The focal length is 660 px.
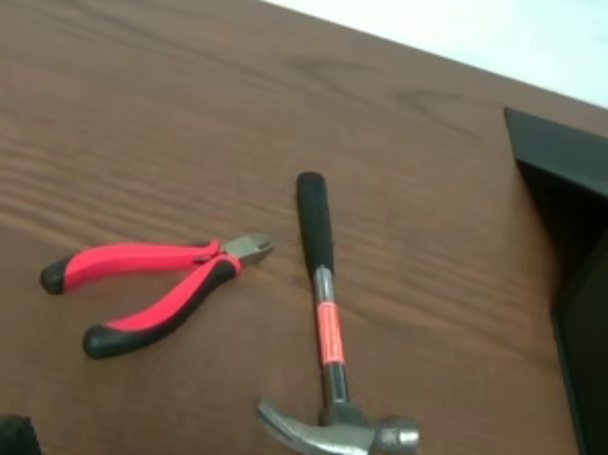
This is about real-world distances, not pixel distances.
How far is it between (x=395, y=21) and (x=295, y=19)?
3.48 inches

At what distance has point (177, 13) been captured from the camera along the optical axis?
531mm

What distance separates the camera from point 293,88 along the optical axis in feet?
1.60

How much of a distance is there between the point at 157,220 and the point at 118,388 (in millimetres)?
104

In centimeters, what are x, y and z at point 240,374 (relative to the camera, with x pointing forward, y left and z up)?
(28.9, 2.6, -6.4)

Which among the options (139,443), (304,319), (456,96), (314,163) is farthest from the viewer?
(456,96)

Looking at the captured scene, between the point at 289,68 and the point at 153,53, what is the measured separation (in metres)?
0.10

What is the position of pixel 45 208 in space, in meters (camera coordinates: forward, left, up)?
(0.339, 0.126, 0.010)

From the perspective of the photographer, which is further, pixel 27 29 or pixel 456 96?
pixel 456 96

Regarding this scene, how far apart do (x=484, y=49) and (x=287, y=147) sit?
258mm

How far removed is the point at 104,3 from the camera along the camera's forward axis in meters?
0.51

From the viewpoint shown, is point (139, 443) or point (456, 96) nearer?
point (139, 443)

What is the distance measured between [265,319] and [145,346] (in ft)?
0.18

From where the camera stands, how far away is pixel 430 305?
349mm

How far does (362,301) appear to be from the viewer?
0.34 m

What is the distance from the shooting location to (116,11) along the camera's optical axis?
50.9 cm

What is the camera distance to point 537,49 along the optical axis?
576mm

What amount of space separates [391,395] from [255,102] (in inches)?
9.43

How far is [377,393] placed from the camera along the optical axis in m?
0.30

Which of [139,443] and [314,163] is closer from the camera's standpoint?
[139,443]

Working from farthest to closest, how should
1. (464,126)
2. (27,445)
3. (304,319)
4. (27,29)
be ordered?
(464,126) → (27,29) → (304,319) → (27,445)

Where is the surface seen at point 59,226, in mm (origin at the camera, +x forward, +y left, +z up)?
(331, 117, 1)

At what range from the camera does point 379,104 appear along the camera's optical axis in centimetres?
50.1
